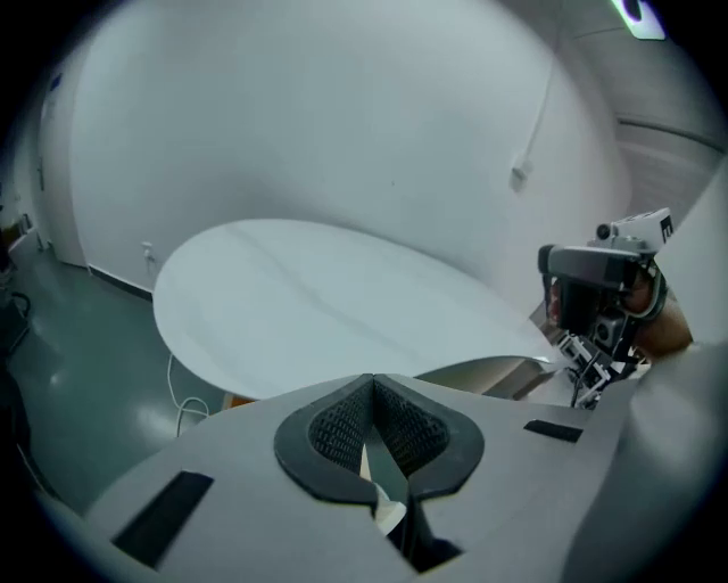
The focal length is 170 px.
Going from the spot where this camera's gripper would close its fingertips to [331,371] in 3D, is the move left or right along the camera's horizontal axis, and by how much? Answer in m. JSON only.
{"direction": "left", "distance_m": 0.050}

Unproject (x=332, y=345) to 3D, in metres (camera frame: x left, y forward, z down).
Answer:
(0.046, 0.214, 0.069)

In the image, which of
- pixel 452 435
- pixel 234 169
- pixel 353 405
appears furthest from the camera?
pixel 234 169

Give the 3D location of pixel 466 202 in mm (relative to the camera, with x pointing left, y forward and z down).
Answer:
(-424, 634, -388)

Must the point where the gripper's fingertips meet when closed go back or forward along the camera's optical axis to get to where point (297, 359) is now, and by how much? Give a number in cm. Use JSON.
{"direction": "forward", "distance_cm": 7.1}

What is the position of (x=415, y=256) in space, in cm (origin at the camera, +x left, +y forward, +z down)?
(-18.7, 66.2, -14.0)

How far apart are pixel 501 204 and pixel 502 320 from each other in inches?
22.04

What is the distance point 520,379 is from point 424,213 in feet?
5.43

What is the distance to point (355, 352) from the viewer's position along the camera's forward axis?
0.716 ft

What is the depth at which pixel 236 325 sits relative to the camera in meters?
0.18

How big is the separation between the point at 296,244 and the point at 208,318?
0.28 m

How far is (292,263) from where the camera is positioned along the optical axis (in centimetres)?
32.6

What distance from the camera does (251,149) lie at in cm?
44.6

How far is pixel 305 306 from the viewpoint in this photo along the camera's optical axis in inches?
9.84

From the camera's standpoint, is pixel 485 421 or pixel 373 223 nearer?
pixel 485 421

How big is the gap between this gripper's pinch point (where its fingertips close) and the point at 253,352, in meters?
0.15

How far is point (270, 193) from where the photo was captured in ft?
1.80

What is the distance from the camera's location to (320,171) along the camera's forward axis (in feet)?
1.75

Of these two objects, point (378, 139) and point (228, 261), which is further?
point (378, 139)

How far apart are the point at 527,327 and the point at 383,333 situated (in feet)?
2.20

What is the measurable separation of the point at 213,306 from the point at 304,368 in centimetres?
15.0

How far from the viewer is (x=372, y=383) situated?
100 millimetres

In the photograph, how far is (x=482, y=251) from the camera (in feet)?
2.54

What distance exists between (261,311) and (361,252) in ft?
1.12

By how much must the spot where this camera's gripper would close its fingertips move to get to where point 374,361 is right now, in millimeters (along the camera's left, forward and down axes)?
(0, 106, 38)

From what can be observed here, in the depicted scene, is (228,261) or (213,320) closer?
(213,320)

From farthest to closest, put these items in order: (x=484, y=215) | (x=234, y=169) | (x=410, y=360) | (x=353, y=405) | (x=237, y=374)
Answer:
(x=484, y=215) > (x=234, y=169) > (x=410, y=360) > (x=237, y=374) > (x=353, y=405)
